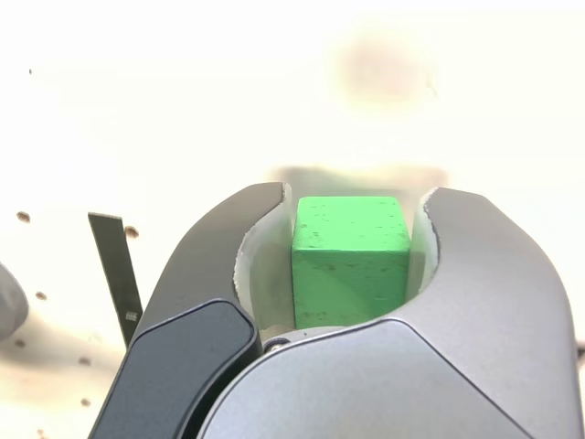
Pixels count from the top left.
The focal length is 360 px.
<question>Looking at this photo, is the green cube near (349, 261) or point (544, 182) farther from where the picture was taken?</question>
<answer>Point (544, 182).</answer>
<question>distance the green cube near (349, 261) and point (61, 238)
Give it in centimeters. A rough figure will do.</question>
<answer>Roughly 17 centimeters.</answer>
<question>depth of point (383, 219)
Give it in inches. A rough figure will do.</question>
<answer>Roughly 5 inches.</answer>
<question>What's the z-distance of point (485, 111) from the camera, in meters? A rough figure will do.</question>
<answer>Roughly 0.12 meters.</answer>
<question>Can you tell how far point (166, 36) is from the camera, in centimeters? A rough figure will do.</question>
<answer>Roughly 13 centimeters.</answer>
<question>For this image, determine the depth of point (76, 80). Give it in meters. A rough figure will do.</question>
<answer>Roughly 0.14 meters.</answer>
